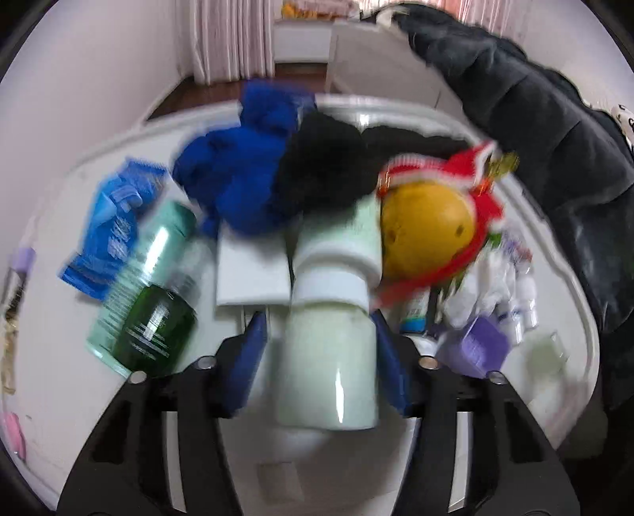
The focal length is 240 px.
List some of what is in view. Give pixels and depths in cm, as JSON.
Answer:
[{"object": "ball", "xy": [425, 234], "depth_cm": 10.8}, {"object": "pale green bottle", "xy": [326, 369], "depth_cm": 8.0}]

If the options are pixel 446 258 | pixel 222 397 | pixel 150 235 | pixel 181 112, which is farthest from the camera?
pixel 181 112

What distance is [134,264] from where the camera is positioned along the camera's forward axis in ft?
0.386

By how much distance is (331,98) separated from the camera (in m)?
0.271

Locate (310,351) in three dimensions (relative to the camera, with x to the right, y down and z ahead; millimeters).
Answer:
(-3, 34, 85)

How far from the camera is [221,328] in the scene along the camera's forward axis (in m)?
0.122

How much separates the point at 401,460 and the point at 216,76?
1.944m

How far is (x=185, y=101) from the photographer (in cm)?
114.8

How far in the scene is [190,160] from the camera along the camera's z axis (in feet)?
0.354

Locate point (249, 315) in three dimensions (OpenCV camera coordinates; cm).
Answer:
(-3.8, 3.1, 12.7)

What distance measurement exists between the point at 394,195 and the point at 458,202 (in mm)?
35

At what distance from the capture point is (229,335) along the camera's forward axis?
12.0cm

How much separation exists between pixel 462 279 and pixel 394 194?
0.192 feet

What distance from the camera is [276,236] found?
13.0cm

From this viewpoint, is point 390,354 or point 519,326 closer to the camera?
point 390,354

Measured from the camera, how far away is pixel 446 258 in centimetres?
10.7

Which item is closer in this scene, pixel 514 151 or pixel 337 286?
pixel 337 286

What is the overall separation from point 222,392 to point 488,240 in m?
0.141
